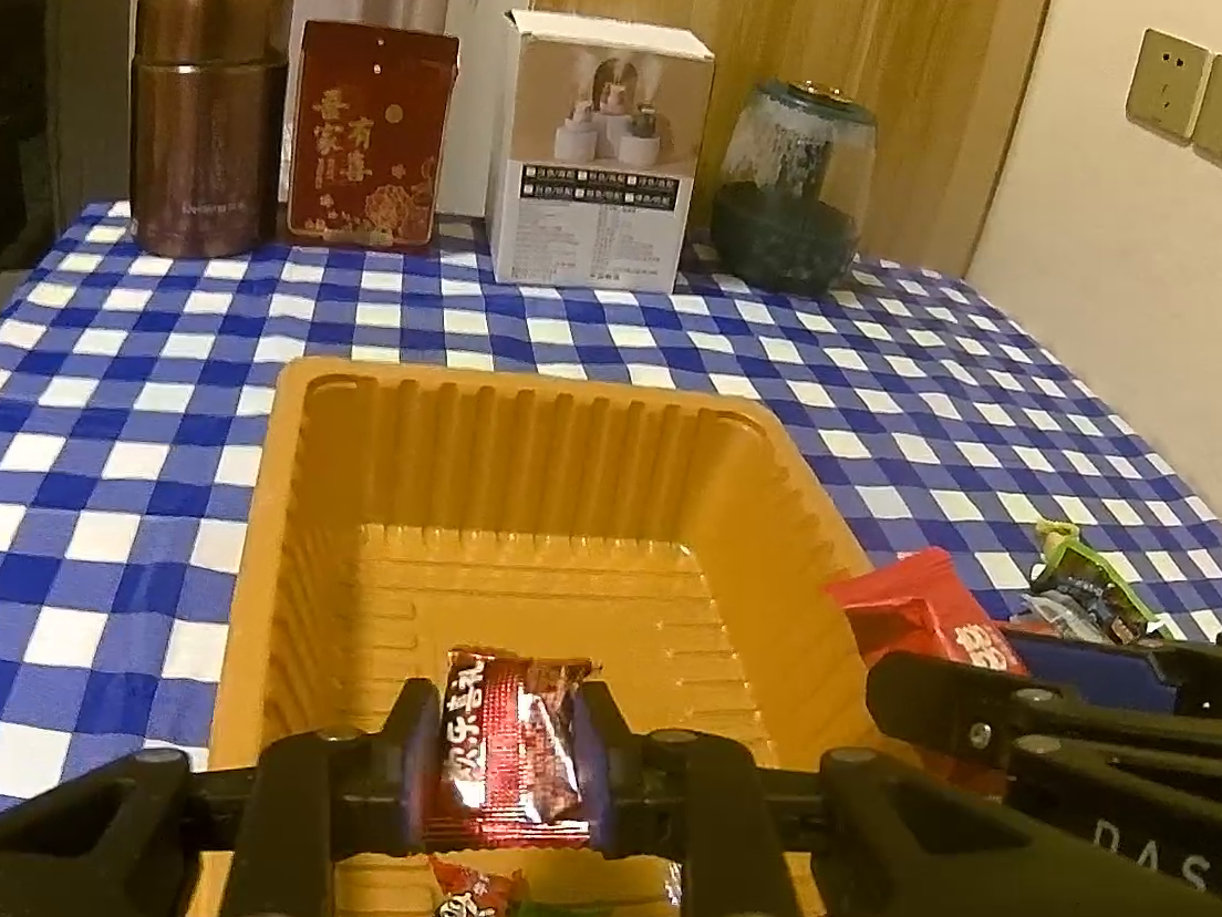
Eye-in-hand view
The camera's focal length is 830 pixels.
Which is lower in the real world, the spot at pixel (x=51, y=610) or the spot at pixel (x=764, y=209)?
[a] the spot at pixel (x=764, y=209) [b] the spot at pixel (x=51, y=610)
b
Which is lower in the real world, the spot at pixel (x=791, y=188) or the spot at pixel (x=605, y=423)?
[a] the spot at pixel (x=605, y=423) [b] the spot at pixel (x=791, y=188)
a
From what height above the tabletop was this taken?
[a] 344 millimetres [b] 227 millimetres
b
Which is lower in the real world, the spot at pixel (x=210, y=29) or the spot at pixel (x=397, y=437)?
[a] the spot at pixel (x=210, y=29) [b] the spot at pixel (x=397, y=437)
b
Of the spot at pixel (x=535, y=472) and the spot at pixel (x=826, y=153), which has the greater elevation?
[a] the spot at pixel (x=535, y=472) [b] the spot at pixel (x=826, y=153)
b
